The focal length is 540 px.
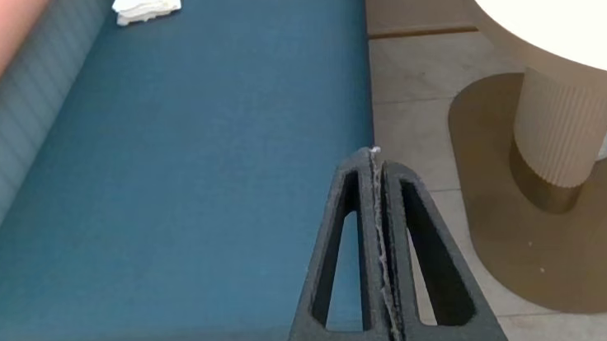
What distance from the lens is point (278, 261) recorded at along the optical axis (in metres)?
0.622

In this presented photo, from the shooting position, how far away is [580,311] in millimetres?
989

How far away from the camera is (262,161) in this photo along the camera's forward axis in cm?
73.8

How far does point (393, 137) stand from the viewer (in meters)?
1.366

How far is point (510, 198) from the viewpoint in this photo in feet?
3.891

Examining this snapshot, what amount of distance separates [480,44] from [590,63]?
1.288m

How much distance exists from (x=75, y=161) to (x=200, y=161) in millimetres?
197

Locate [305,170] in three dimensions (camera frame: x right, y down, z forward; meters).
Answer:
(0.003, 0.001, 0.716)

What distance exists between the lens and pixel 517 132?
1.149 meters

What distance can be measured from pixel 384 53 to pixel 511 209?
2.171ft

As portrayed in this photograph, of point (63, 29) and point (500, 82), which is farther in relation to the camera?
point (500, 82)

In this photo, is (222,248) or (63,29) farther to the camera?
(63,29)

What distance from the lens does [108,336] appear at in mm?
594

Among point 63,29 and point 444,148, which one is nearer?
point 63,29

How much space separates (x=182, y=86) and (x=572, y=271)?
2.718ft

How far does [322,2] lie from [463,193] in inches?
21.15

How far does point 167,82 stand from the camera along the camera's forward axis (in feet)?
2.936

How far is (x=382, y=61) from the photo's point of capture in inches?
62.56

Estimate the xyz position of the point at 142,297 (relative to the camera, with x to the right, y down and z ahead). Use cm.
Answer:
(-18.4, 14.6, 61.5)

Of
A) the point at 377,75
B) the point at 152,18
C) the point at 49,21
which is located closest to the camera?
the point at 49,21

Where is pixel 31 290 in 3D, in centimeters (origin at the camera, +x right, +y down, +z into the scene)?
(-32.7, 14.5, 64.9)

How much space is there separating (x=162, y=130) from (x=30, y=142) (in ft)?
0.671

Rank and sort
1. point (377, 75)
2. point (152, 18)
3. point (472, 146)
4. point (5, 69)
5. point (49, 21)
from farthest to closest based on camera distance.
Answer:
point (377, 75), point (472, 146), point (152, 18), point (49, 21), point (5, 69)
